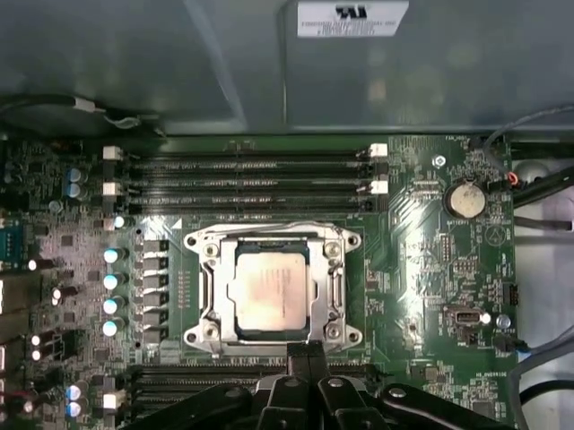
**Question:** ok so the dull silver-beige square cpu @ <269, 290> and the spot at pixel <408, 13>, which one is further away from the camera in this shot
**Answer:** The dull silver-beige square cpu @ <269, 290> is the farther one.

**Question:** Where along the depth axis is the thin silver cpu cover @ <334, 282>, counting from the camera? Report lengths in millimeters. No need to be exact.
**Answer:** 201 millimetres from the camera.

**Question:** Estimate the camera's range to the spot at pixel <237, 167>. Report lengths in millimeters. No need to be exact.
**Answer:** Around 209 millimetres.

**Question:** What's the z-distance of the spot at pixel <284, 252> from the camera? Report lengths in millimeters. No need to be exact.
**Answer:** 203 millimetres.

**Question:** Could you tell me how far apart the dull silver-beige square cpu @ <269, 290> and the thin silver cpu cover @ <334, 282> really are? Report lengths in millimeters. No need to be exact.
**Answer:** They're about 37 millimetres apart.

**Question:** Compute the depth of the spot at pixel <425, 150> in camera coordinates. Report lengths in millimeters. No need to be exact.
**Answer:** Approximately 211 millimetres.

